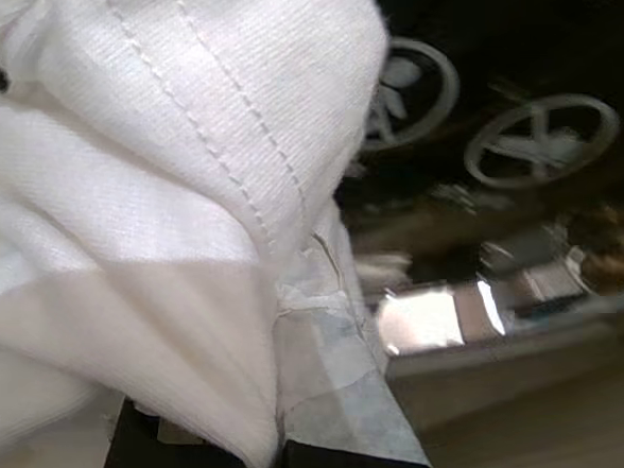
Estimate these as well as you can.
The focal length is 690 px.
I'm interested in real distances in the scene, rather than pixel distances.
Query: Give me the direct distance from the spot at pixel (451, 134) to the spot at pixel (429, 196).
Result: 4.2 cm
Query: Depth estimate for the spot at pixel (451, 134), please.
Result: 27.3 cm
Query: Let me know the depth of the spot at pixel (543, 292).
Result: 39.0 cm
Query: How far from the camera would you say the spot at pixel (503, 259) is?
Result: 38.4 cm
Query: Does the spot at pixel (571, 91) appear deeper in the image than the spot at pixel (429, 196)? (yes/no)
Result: No
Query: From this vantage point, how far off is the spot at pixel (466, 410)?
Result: 63.0 cm
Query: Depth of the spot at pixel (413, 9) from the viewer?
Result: 22.1 cm
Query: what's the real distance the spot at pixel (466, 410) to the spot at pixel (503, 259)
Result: 28.4 cm
